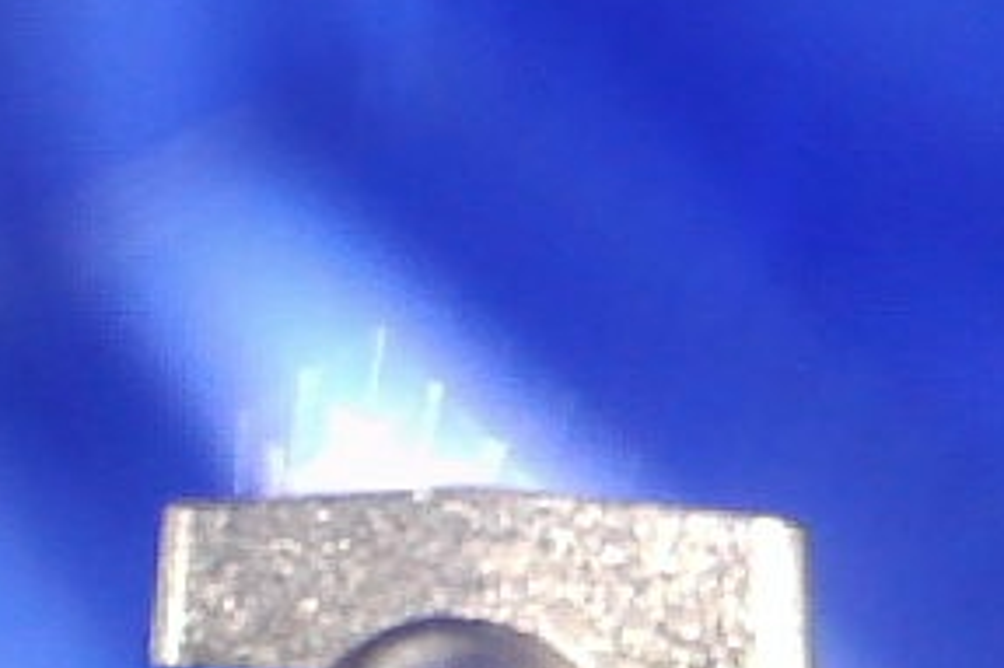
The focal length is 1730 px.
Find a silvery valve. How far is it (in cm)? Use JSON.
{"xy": [470, 620], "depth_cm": 12.3}
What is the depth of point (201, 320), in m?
0.434
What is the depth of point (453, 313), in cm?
42.5
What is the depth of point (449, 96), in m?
0.457
